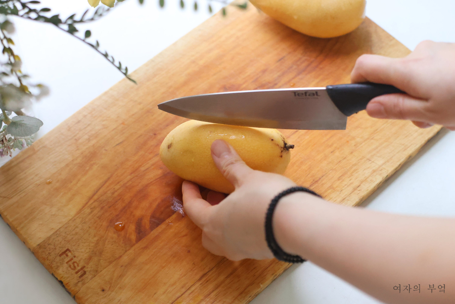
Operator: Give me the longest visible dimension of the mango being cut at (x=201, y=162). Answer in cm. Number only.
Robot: 14.9
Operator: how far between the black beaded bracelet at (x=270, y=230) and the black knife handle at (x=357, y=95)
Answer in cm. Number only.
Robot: 17.4
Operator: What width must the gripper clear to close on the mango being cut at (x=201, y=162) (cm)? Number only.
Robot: 7.6
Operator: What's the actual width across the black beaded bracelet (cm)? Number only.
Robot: 6.2
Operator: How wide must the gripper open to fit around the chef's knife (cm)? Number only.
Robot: 4.2
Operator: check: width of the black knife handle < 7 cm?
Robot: Yes
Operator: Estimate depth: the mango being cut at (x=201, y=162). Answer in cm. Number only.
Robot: 53.0
